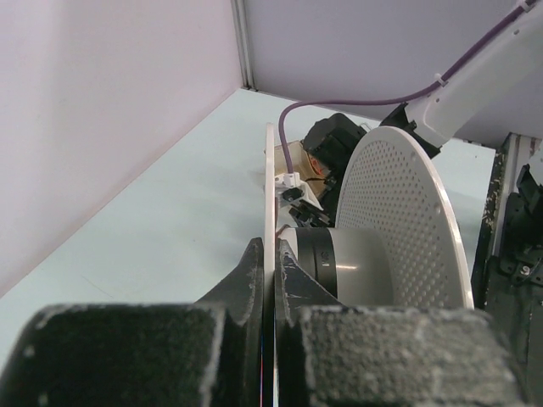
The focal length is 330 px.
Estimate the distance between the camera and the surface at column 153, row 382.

Measured from the camera, the surface at column 153, row 382 is 3.0 cm away.

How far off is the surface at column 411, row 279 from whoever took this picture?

From where the picture was taken, the surface at column 411, row 279 is about 14.5 cm away.

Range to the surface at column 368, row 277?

The camera's distance to the surface at column 368, row 277 comes out to 16.7 cm.

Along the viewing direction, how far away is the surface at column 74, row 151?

Measured from the camera, the surface at column 74, row 151 is 61.8 cm away.

